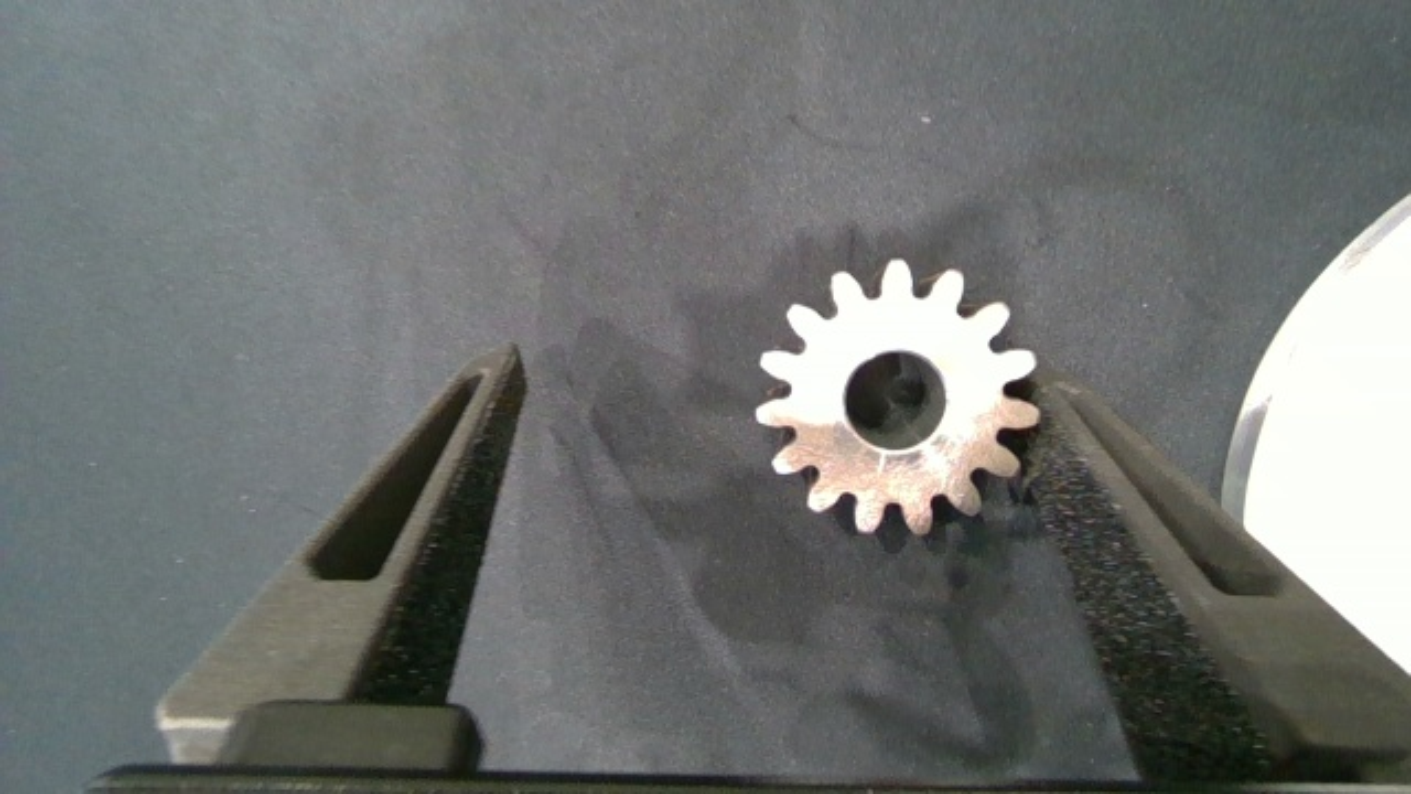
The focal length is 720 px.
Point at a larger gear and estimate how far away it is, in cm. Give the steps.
Location: (898, 455)
Endpoints: (893, 500), (903, 260)
Apparent size = √((903 − 893)² + (500 − 260)²) = 240 px
Physical size ≈ 3.9 cm
Depth = focal length × physical size ÷ apparent size = 720 × 3.9 ÷ 240 = 11.7 cm
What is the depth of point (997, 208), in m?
0.128
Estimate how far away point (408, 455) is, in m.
0.093
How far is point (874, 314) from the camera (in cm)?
11.4
